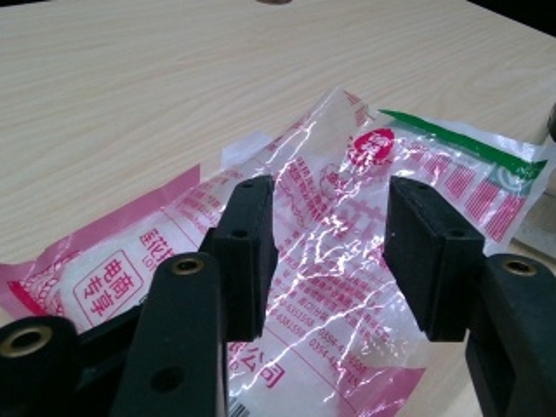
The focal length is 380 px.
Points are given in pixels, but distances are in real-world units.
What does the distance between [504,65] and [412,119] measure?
260 mm

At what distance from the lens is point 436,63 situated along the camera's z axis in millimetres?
370

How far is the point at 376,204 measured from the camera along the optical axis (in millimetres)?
176

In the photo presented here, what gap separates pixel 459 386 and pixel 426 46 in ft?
1.165

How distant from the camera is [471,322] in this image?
75 mm

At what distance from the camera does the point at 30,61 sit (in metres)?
0.316

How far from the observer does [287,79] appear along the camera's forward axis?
32.7 cm

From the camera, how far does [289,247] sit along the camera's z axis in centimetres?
16.2

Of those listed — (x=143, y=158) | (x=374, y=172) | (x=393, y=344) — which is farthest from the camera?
(x=143, y=158)

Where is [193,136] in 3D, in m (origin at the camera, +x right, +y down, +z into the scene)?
(-0.058, -0.050, 0.266)

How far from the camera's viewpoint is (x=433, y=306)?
0.080 m

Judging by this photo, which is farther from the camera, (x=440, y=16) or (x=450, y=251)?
(x=440, y=16)

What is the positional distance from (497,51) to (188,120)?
354mm

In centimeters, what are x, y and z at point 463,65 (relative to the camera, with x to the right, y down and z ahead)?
(19.0, -14.7, 37.2)

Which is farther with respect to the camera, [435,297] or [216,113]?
[216,113]

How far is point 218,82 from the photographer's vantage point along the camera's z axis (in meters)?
0.315

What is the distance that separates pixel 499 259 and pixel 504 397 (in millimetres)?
25

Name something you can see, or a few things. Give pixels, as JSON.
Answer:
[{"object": "crinkled clear-and-pink plastic bag", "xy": [346, 174]}]
